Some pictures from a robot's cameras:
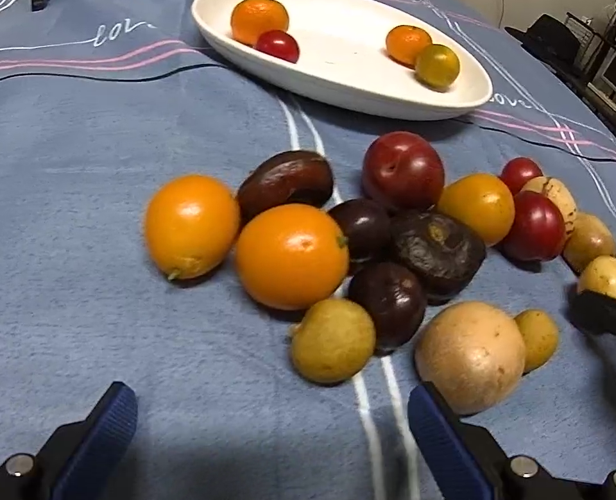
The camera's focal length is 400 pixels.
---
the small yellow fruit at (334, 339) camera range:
120 millimeters
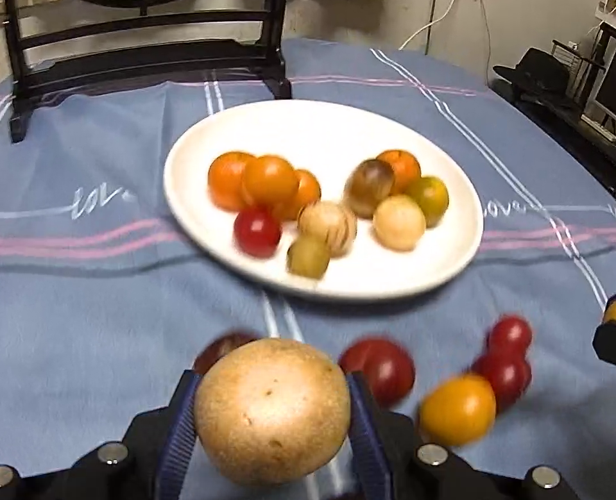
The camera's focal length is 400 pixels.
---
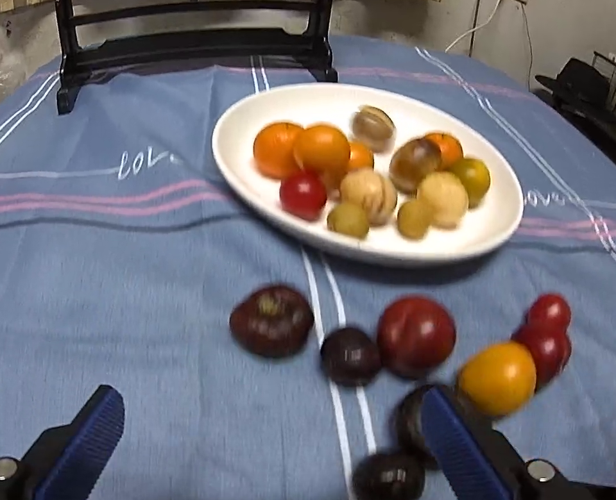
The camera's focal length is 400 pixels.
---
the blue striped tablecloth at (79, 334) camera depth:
185 millimeters
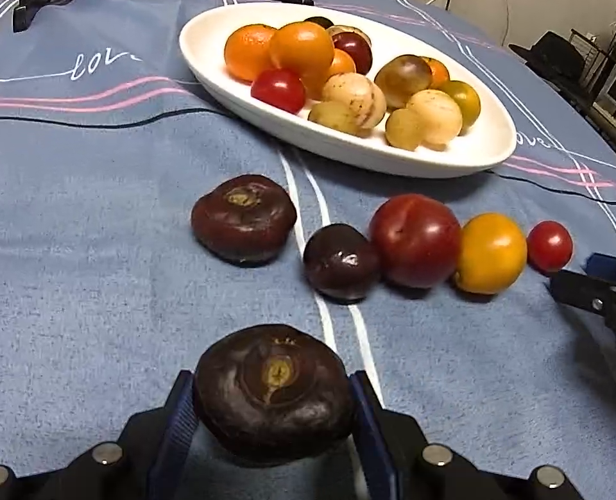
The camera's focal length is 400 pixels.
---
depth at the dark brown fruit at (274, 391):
103 millimeters
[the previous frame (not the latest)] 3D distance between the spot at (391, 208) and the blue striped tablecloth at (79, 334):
208 millimeters
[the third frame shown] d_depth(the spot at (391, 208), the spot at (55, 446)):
192 millimeters
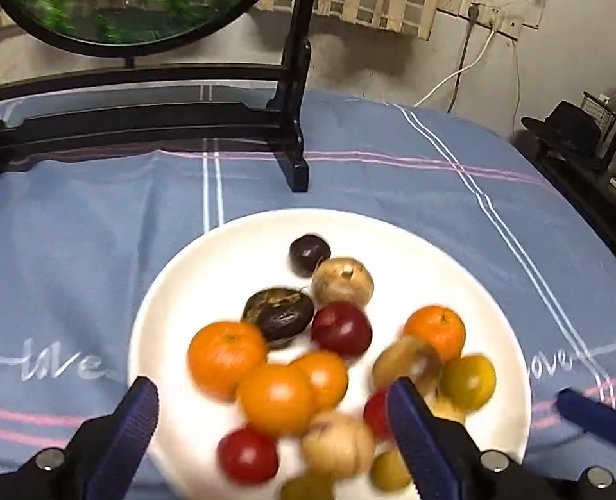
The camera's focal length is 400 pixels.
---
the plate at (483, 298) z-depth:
281 millimeters
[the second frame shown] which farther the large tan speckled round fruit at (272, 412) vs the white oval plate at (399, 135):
the white oval plate
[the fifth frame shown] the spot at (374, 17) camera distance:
810 millimeters
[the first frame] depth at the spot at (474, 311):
134 millimeters
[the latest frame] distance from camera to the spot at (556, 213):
474 millimeters
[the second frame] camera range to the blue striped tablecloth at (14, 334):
189 millimeters
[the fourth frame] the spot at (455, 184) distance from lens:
242 millimeters
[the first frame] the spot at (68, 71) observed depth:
219 millimeters
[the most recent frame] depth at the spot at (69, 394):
184 millimeters
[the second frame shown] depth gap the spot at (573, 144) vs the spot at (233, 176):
723 millimeters
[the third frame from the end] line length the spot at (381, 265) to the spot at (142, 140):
226 millimeters
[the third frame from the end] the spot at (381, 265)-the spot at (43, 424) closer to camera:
the spot at (43, 424)
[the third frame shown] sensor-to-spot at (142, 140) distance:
314 millimeters
